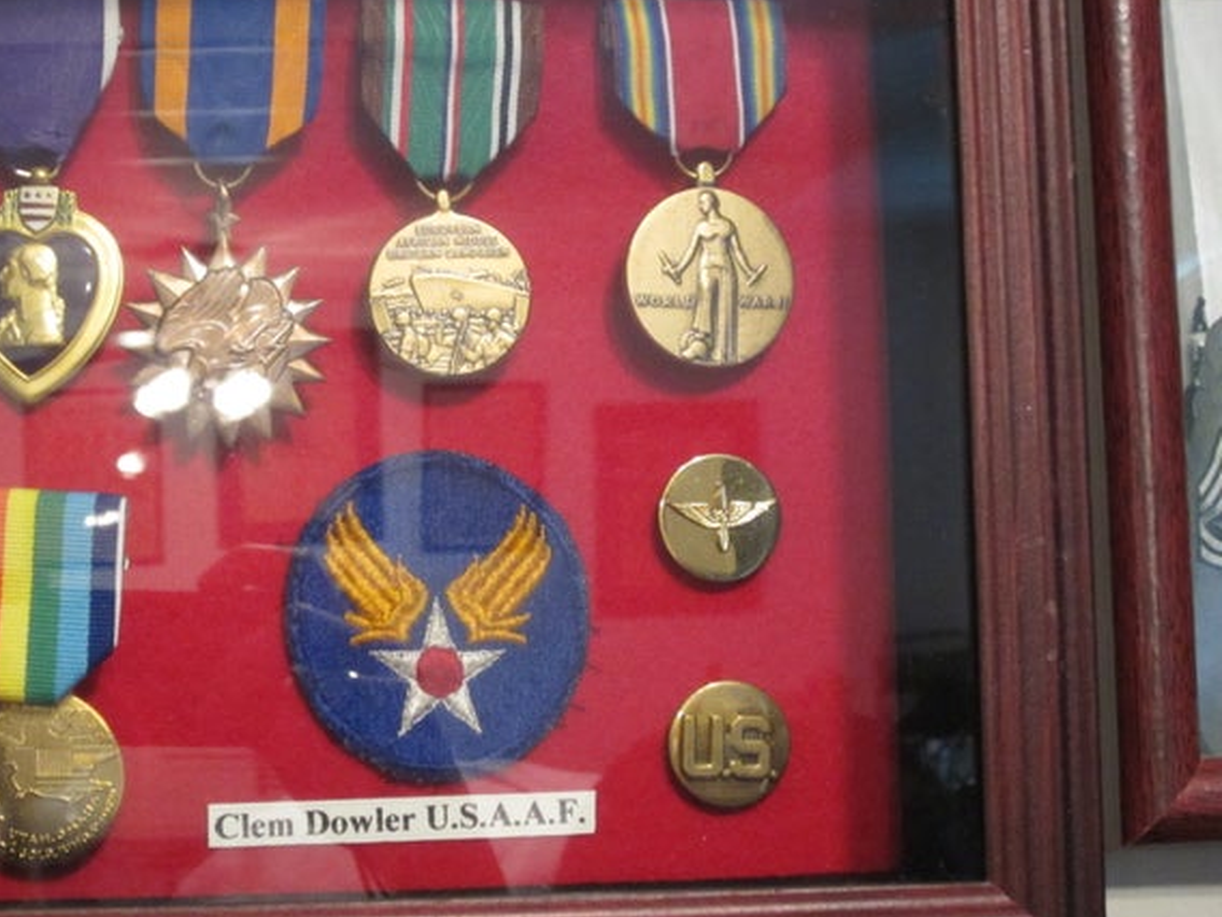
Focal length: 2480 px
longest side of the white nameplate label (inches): 3.1
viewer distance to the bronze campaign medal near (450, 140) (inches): 20.7
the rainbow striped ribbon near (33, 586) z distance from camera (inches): 19.7
